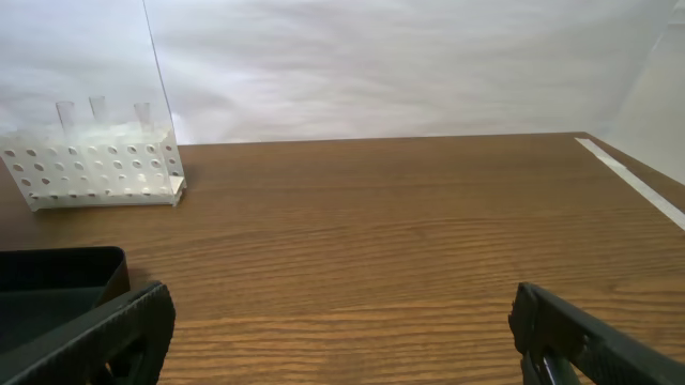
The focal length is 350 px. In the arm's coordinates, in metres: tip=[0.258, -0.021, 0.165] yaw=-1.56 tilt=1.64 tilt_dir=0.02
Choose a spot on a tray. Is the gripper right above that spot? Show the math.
Tray: pixel (54, 279)
Going straight down, the gripper lands: below the picture
Error right in the picture ≈ -0.271 m
Error up in the picture ≈ 0.142 m
Picture right, in the arm's axes = (cos(yaw), sin(yaw)) = (cos(-1.56), sin(-1.56)) = (0.011, -1.000)
Picture up, in the arm's axes = (-sin(yaw), cos(yaw)) = (1.000, 0.011)
Move = error right × picture right + error up × picture up = -0.271 × (0.011, -1.000) + 0.142 × (1.000, 0.011) = (0.139, 0.273) m
Target = tip + move = (0.258, -0.021) + (0.139, 0.273) = (0.397, 0.252) m
Length of the move = √(0.139² + 0.273²) = 0.306 m
Lined up (within 0.02 m)? 0.306 ≥ 0.02, so no
